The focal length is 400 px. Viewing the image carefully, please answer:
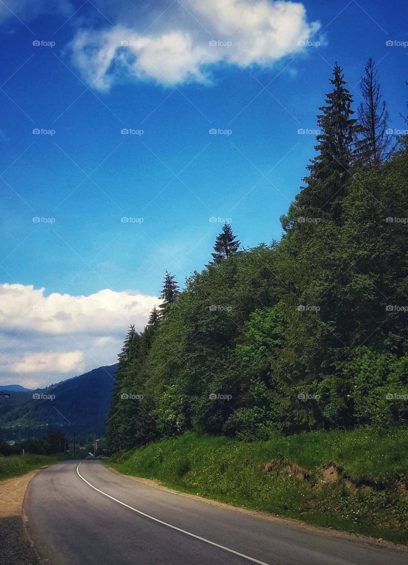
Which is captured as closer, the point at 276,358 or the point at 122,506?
the point at 122,506

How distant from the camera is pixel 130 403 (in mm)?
54406

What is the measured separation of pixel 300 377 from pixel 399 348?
6320 mm

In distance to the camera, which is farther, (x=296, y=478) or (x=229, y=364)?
(x=229, y=364)

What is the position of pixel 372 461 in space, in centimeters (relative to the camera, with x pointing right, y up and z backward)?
(602, -638, -1441)

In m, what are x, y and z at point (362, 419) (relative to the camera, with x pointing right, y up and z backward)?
(8.03, -6.91, -20.41)

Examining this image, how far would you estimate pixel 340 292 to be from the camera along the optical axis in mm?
20875

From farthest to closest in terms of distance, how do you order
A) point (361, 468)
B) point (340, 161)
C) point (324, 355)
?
1. point (340, 161)
2. point (324, 355)
3. point (361, 468)

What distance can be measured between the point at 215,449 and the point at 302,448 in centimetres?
968

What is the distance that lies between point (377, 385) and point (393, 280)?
5464 mm

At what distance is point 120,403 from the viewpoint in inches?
2256

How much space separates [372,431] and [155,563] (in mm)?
12081

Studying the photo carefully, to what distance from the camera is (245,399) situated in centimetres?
2931

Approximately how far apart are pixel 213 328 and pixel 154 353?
2034cm

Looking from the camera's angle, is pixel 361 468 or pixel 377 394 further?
pixel 377 394

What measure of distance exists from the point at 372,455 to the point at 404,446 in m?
1.22

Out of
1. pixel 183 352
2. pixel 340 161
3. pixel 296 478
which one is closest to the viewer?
pixel 296 478

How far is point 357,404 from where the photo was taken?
18.9 m

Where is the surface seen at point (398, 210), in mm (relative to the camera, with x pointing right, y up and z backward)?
(10112, 3762, -21016)

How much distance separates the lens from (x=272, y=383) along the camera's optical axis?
26.4 m

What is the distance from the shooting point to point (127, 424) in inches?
2101

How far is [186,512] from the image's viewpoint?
49.9 ft

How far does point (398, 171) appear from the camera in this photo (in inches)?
879
